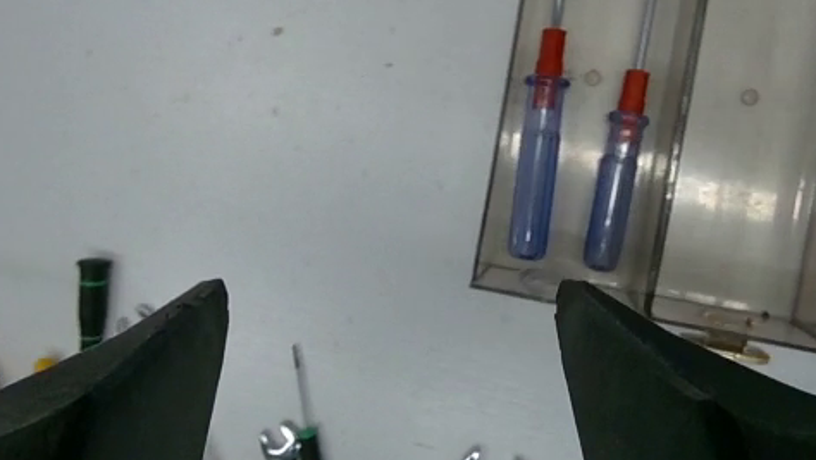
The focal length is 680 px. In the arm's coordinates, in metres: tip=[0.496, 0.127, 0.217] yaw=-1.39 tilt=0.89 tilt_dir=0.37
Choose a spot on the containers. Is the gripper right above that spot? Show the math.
Containers: pixel (734, 31)
Going straight down, the gripper lands at: (485, 242)
Error right in the image ~ 0.128 m
Error up in the image ~ 0.108 m
Image right, in the arm's axes = (cos(yaw), sin(yaw)) = (cos(-1.39), sin(-1.39)) = (0.180, -0.984)
Image up, in the arm's axes = (-sin(yaw), cos(yaw)) = (0.984, 0.180)
Move = error right * image right + error up * image up = 0.128 * (0.180, -0.984) + 0.108 * (0.984, 0.180) = (0.129, -0.107) m
Target = tip + move = (0.496, 0.127) + (0.129, -0.107) = (0.625, 0.020) m
Distance to move = sqrt(0.129**2 + (-0.107)**2) = 0.168 m
Lined up (within 0.02 m)? 0.168 >= 0.02, so no
